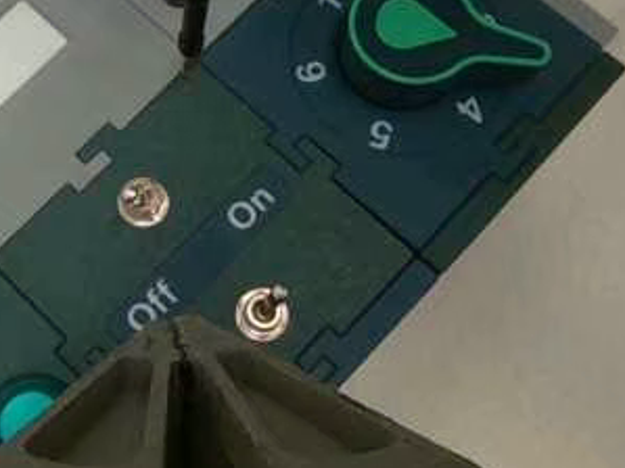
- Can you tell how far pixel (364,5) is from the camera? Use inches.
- around 12.1 inches
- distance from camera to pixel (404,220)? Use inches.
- around 12.3 inches
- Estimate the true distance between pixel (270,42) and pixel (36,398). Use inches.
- around 5.7 inches
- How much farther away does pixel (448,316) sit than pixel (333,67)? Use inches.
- around 3.1 inches
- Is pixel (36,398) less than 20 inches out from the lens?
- yes
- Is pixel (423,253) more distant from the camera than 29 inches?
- no
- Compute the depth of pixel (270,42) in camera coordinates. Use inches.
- around 12.6 inches
